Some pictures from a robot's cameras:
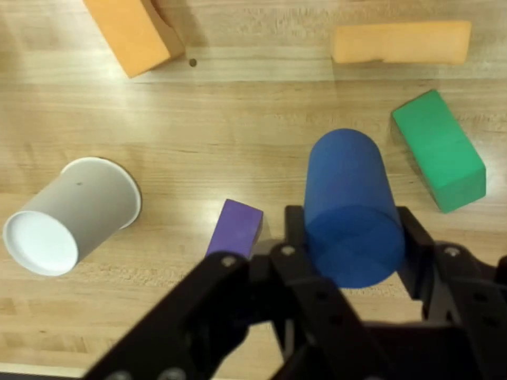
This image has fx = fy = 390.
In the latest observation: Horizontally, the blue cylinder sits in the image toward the right.
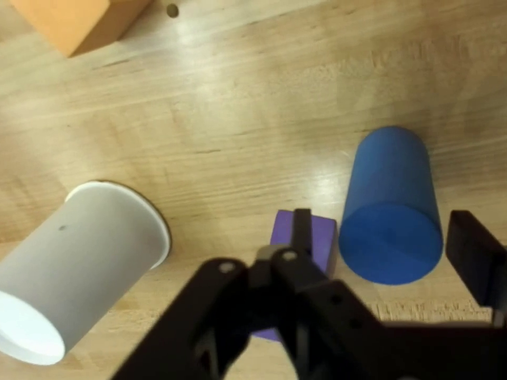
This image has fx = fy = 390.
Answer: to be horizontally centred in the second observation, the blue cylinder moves left.
